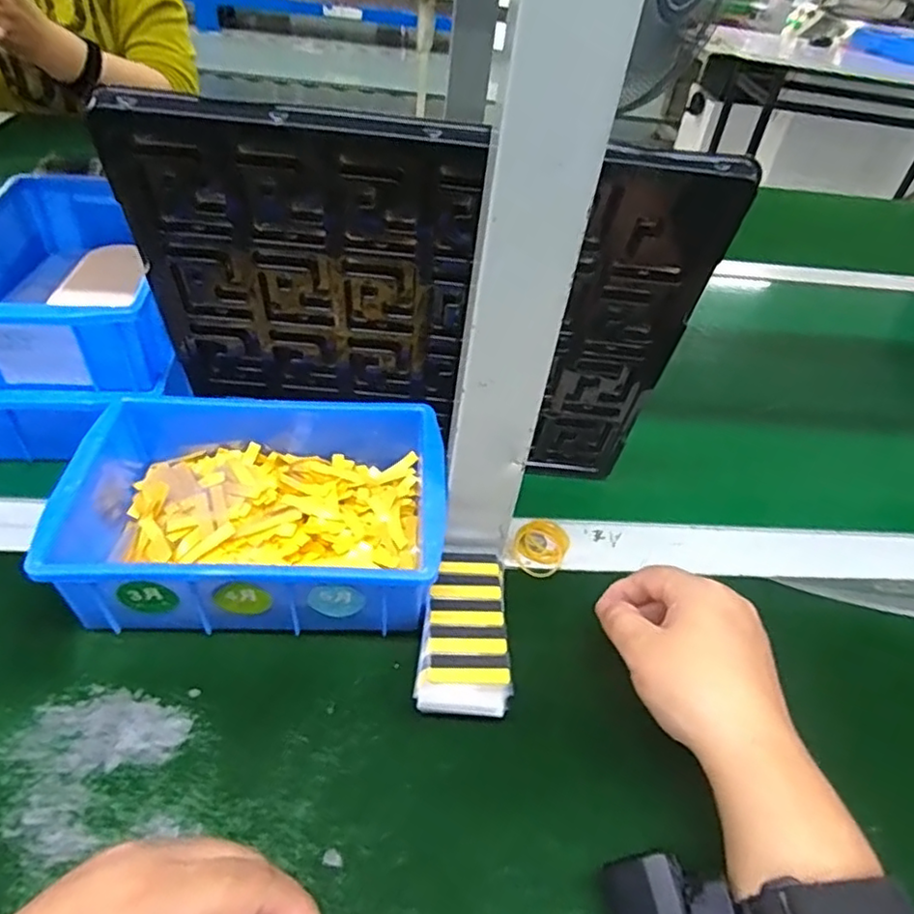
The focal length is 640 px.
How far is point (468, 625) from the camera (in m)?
0.335
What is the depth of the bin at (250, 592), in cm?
37.7
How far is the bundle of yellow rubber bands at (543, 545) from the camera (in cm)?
41.4
